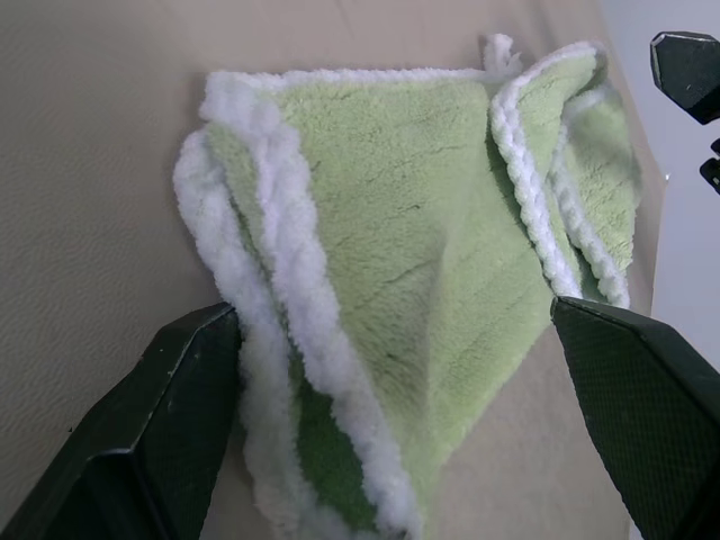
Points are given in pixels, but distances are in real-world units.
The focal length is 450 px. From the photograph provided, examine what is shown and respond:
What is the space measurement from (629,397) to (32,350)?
0.100 m

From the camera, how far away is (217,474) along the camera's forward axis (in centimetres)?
7.5

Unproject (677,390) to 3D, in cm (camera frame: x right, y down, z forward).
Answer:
(4.4, 1.7, 6.1)

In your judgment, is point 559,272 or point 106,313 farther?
point 559,272

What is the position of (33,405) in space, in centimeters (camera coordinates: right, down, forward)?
(-5.4, 2.2, 7.3)

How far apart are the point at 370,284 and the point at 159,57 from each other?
68 mm

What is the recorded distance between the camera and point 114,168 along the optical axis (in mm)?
87

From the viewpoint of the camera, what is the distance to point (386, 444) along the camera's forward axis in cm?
8.3

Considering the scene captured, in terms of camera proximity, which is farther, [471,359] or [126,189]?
[471,359]

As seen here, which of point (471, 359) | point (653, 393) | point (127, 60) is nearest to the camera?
point (653, 393)

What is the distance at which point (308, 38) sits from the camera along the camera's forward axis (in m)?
0.131

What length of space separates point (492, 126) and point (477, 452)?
0.376 feet

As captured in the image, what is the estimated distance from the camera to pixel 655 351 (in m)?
0.067

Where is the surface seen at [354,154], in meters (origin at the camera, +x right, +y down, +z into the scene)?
(-0.001, -0.029, 0.110)

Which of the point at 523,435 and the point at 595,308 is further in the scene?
the point at 523,435

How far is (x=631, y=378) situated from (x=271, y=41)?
0.380ft

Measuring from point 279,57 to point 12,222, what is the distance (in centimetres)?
7.7

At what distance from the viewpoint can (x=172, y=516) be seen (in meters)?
0.064

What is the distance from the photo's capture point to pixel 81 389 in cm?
7.8

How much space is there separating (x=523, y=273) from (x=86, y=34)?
0.494 ft

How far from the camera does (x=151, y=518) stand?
0.198 feet

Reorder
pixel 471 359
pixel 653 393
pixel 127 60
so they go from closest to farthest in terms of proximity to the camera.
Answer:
pixel 653 393 < pixel 127 60 < pixel 471 359

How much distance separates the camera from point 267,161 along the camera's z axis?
9.0 cm
